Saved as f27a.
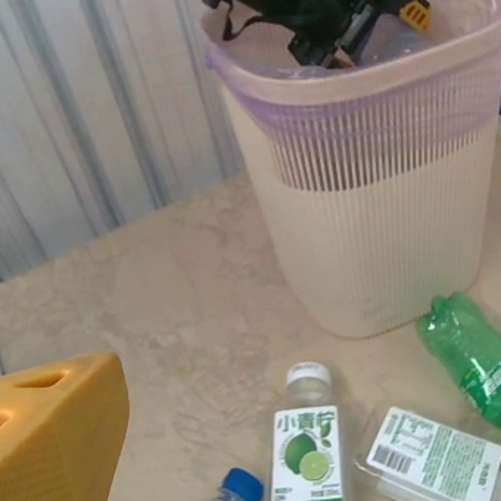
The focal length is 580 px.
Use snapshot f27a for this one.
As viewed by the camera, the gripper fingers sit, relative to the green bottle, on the left.
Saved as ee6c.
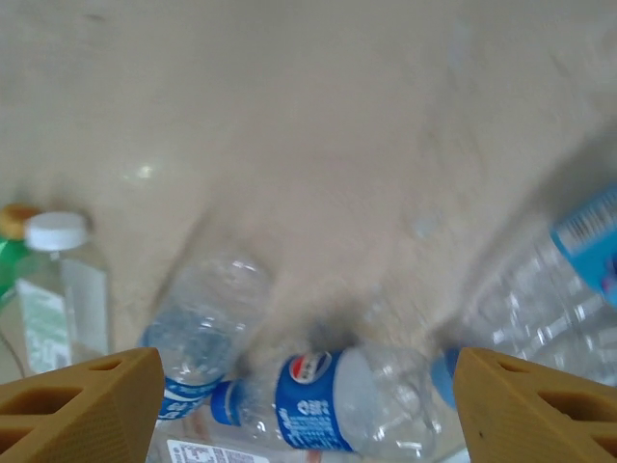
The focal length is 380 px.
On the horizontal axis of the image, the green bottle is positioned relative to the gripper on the left.
